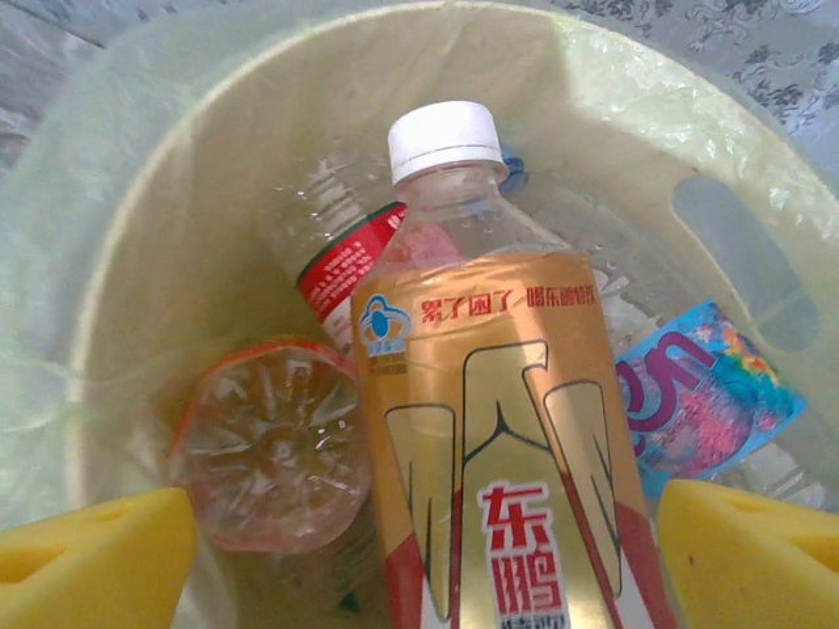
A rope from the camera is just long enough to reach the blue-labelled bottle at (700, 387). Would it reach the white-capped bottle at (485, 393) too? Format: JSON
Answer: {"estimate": "yes"}
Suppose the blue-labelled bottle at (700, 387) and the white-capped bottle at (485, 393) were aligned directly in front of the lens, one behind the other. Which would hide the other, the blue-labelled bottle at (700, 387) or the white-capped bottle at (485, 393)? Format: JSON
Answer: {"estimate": "the white-capped bottle"}
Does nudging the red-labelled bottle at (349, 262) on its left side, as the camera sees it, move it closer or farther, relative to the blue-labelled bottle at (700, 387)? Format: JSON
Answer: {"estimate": "closer"}
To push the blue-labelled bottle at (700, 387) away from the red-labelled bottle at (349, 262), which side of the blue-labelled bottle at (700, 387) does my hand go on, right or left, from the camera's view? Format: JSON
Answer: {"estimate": "left"}
